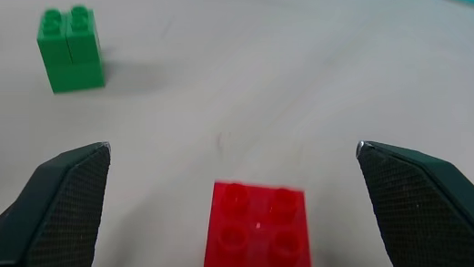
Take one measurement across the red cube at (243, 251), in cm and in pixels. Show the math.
True span: about 2.8 cm
Edges: (206, 246), (310, 260)
Span in the image = sqrt((310 - 206)^2 + (260 - 246)^2) = 105 px
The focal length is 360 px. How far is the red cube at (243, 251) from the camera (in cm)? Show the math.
Depth = focal length * true span / span in the image = 360 * 2.8 / 105 = 9.6 cm
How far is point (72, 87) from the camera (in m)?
0.21
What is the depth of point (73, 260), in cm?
7.3
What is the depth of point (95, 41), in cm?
20.0
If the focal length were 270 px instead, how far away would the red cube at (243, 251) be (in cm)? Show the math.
Depth = focal length * true span / span in the image = 270 * 2.8 / 105 = 7.2 cm
